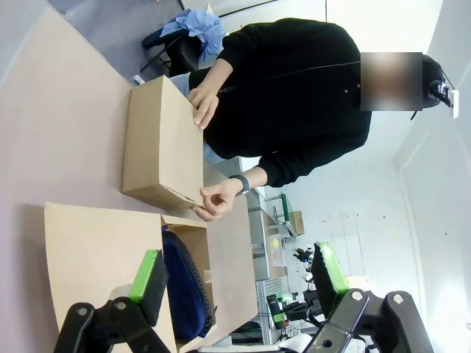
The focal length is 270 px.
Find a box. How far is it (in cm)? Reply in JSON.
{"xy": [163, 173], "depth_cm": 44.3}
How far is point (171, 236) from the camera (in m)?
0.449
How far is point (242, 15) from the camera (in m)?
2.667
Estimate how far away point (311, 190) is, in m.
3.898
